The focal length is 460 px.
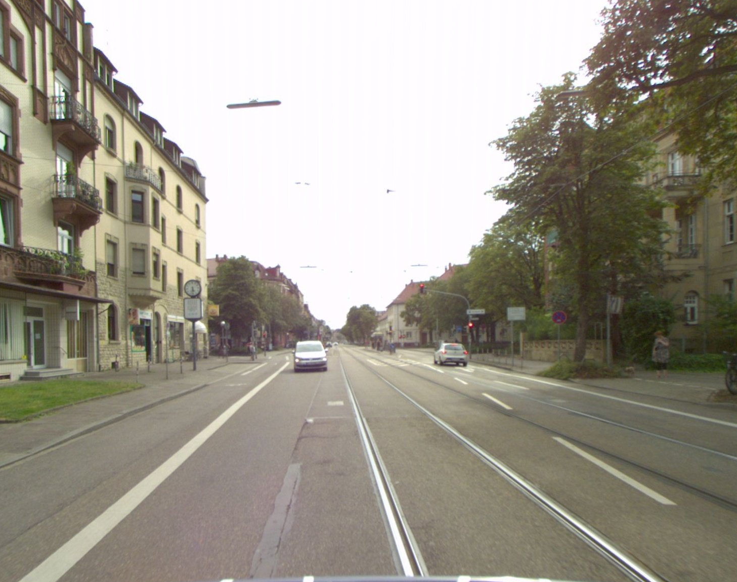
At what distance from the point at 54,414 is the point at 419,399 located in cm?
943

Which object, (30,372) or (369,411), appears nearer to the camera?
(369,411)

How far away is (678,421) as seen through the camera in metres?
10.5

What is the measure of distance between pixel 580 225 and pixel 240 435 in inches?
617

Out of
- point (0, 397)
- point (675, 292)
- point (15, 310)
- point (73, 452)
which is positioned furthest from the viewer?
point (675, 292)

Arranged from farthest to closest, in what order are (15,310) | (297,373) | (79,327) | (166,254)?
(166,254), (297,373), (79,327), (15,310)

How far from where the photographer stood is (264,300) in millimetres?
61929

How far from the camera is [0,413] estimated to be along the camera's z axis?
882cm

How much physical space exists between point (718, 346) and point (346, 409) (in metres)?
21.1

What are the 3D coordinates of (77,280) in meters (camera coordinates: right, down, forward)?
(-12.94, -0.50, 19.01)

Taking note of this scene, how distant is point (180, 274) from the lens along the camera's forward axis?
35807 millimetres

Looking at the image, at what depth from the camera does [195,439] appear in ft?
25.0

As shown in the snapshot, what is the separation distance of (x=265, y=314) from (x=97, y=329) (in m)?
40.1

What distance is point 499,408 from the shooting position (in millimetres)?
11585

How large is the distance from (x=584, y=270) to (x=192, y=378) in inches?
692

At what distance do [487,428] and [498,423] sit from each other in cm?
56

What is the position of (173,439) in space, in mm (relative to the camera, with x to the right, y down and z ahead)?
(-3588, 2684, 7747)

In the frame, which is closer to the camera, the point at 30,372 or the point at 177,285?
the point at 30,372

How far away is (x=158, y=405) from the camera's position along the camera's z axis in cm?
1178

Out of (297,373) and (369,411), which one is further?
(297,373)

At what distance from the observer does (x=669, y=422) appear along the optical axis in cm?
1022

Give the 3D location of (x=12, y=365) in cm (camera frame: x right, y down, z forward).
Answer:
(-1328, 269, 1533)

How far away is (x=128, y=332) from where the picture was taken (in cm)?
2508
